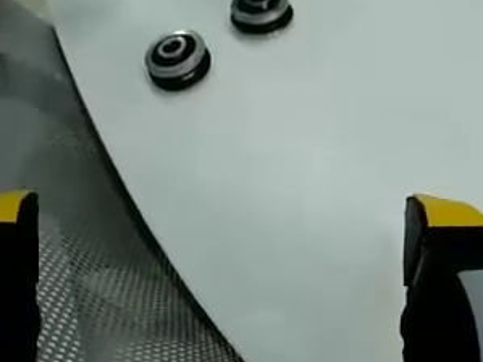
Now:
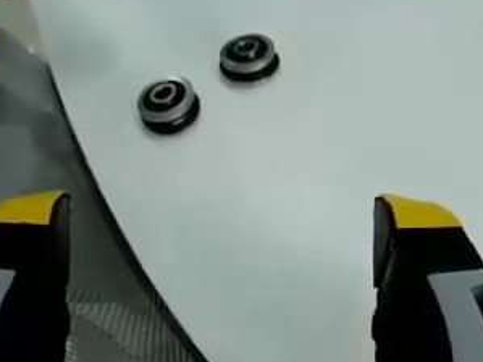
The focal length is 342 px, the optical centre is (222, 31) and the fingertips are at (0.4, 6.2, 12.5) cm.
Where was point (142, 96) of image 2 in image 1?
[150, 50]
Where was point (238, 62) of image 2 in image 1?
[250, 13]
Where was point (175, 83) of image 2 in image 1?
[184, 36]
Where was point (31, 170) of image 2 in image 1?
[34, 138]
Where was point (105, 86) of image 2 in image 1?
[112, 42]
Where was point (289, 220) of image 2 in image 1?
[304, 184]
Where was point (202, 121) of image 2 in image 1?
[212, 76]
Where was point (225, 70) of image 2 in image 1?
[236, 22]
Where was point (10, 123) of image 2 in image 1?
[13, 93]
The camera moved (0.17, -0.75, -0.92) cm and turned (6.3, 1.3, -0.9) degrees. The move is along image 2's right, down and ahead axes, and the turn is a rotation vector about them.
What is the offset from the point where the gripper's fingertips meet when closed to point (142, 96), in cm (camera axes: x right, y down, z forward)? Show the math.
Match in image 1: (150, 50)
Lens distortion: small
Corrected for the turn = (150, 50) rotated by (-6.3, -1.3, 0.9) degrees = (140, 87)
Parallax in y = 87 - 96 = -9 px, too small to triangulate
Depth by eye: about 23.6 cm
Right of the camera: about -5.7 cm
Down from the camera: about 4.6 cm
From the fingertips = (right, down, depth) - fingertips = (-5.7, 4.6, 23.6) - (0.4, 6.2, 12.5) = (-6.1, -1.6, 11.1) cm
Between the fingers? no
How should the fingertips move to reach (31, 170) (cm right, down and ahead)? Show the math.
Match in image 1: (34, 138)
Lens distortion: too large to triangulate
Depth by eye: about 20.3 cm
Right of the camera: about -13.7 cm
Down from the camera: about 9.9 cm
From the fingertips = (right, down, depth) - fingertips = (-13.7, 9.9, 20.3) - (0.4, 6.2, 12.5) = (-14.1, 3.7, 7.8) cm
Between the fingers? no
